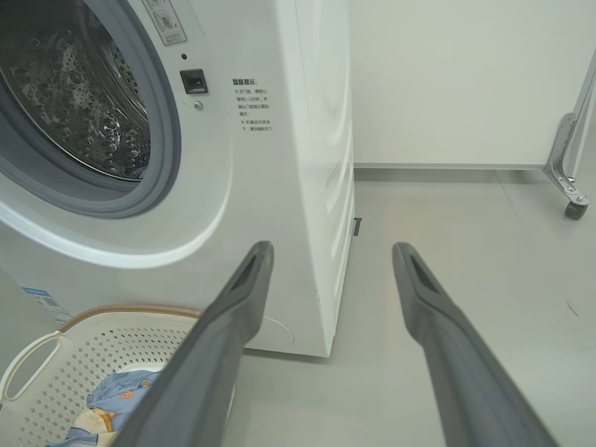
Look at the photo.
Prompt: How much further away from here is the point at (318, 344) than the point at (232, 117)? Report lengths in inches.
Response: 7.8 inches

Prompt: Find the depth of the point at (265, 16). Report lengths in inches.
Response: 9.7 inches

Prompt: the camera and the point at (512, 133) more than 80 inches apart? Yes or no?
Response: no

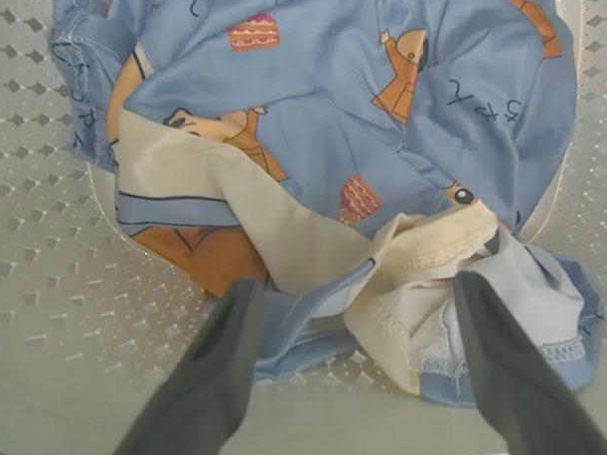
Prompt: How much further away from here is the point at (81, 246) than the point at (22, 412)? Report lengths in inches.
Response: 2.8 inches

Prompt: Find the depth of the point at (386, 101). Report lengths in inches.
Response: 8.2 inches

Prompt: the camera and the point at (399, 34) more than 20 inches apart? Yes or no?
Response: no

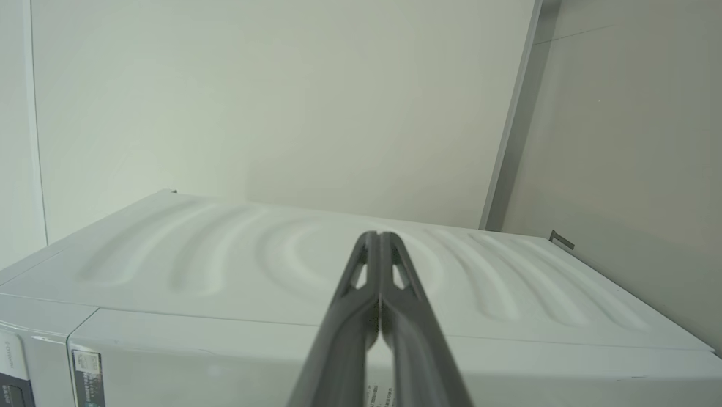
Prompt: Find the depth of the point at (216, 159). Report lengths in inches.
Response: 36.8 inches

Prompt: the camera and the point at (236, 261) more than 40 inches apart? Yes or no?
Response: no

